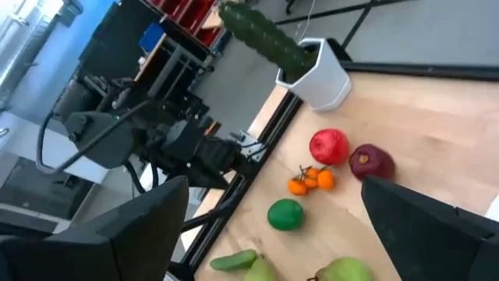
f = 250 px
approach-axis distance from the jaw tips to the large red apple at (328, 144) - 0.373 metres
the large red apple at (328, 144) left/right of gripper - right
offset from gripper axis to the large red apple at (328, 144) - right by 0.144 metres, then down by 0.126 metres
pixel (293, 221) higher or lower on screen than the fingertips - lower
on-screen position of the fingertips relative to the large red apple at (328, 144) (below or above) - below
